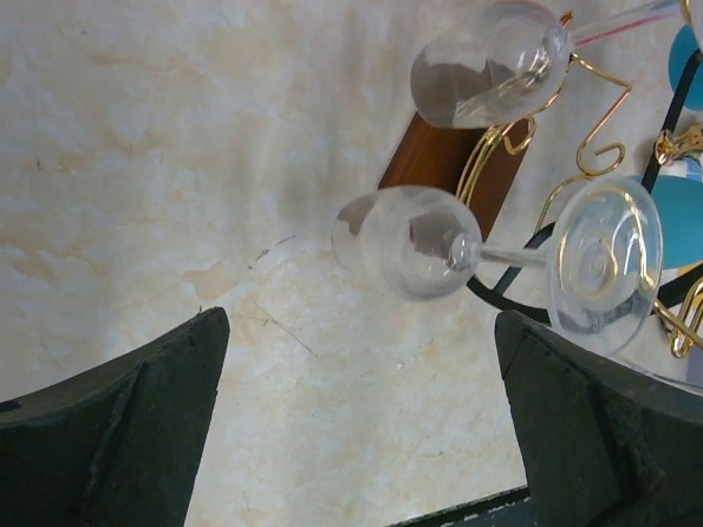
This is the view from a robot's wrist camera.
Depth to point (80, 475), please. About 74mm.
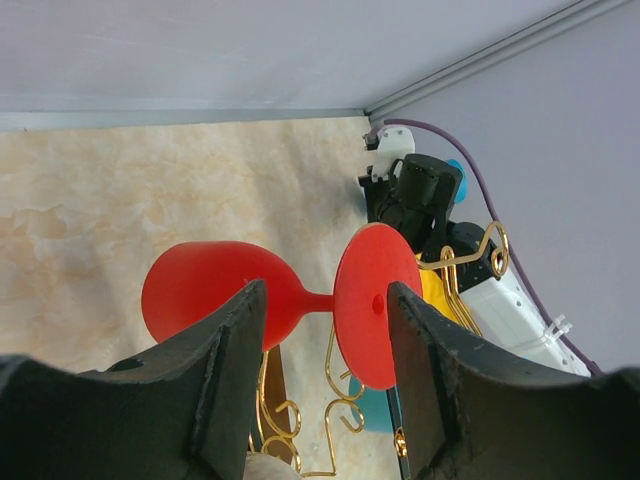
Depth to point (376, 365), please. About 165mm.
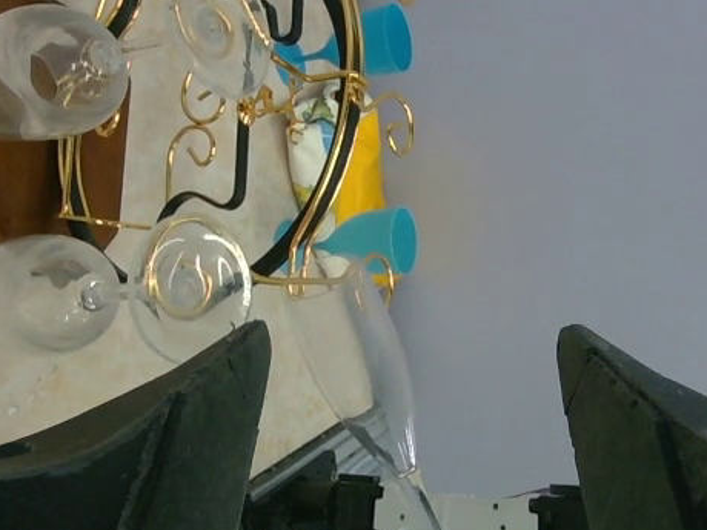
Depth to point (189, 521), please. About 100mm.
